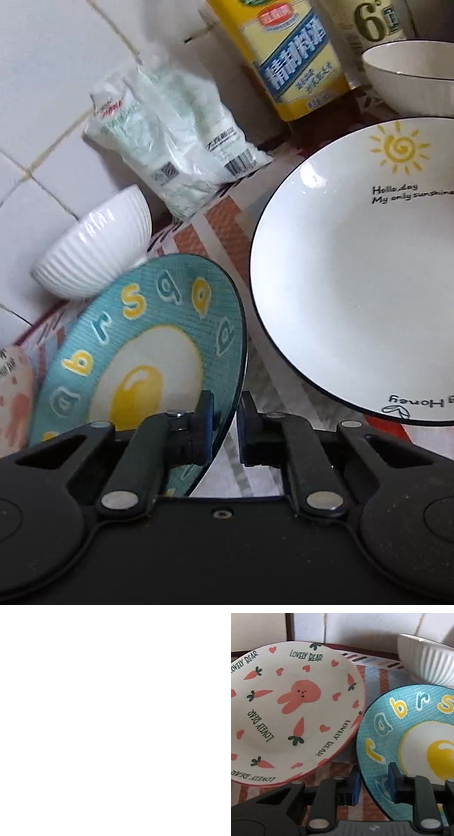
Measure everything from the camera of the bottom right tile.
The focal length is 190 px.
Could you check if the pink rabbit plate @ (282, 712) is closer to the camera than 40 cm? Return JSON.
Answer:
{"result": true}
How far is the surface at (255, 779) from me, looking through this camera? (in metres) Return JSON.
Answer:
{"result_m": 0.147}
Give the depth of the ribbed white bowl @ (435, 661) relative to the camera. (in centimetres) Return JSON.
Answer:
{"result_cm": 20.5}
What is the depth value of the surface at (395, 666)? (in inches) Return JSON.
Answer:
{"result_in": 11.1}
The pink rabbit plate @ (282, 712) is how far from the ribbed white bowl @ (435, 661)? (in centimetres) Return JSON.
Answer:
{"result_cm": 19.4}
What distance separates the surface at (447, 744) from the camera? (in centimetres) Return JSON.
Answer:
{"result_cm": 19.0}
